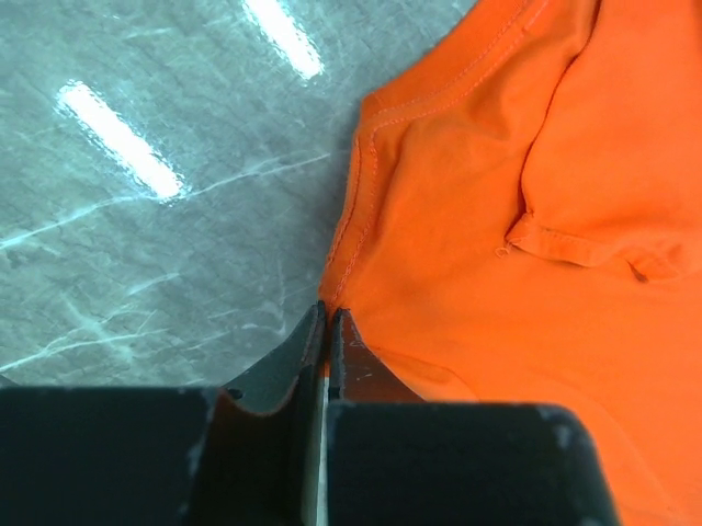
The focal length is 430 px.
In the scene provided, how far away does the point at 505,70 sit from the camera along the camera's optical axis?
0.701ft

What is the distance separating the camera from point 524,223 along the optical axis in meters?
0.243

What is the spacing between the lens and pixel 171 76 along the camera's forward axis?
0.615 feet

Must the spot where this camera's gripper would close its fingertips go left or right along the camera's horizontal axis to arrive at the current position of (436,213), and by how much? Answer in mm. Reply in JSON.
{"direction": "right", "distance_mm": 53}

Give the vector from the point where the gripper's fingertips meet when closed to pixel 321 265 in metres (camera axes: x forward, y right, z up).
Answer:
(0.088, -0.009, 0.018)

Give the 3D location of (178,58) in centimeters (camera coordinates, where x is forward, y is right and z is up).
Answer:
(18.6, -7.5, 9.0)

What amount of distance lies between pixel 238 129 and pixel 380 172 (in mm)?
72

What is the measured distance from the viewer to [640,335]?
0.998 ft

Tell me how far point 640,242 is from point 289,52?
235 mm

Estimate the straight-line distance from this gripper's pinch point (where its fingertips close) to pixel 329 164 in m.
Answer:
0.097

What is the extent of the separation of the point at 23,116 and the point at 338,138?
137 mm

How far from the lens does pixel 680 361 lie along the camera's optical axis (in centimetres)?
32.4

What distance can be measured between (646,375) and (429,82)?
0.276m

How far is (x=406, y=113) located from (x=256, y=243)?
0.101 meters

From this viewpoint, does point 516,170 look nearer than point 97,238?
No

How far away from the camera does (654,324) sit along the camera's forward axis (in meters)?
0.304

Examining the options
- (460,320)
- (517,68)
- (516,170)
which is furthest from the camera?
(460,320)

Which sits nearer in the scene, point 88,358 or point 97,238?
point 97,238

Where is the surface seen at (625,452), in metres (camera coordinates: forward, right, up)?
(0.342, 0.223, -0.150)

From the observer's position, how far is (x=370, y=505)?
0.029 meters

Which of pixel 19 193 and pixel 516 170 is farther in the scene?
pixel 516 170

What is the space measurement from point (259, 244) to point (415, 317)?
3.83 inches

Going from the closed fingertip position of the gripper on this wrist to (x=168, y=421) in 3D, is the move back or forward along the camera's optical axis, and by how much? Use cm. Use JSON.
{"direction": "back", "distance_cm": 11.7}

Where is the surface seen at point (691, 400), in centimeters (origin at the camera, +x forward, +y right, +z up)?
(34.2, 27.6, -10.9)

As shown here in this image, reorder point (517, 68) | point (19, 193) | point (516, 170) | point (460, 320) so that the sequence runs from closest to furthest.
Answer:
point (19, 193)
point (517, 68)
point (516, 170)
point (460, 320)

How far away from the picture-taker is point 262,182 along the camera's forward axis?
0.700ft

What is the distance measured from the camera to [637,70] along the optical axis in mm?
233
